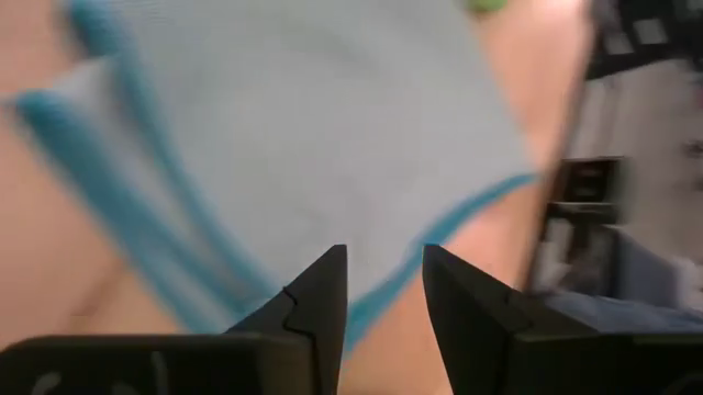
How far to go forward till I'm level with the cloth located at (x=275, y=130)? -> approx. 65 mm
Side of the cloth located at (x=275, y=130) with respect to the end effector: left or right? -> left
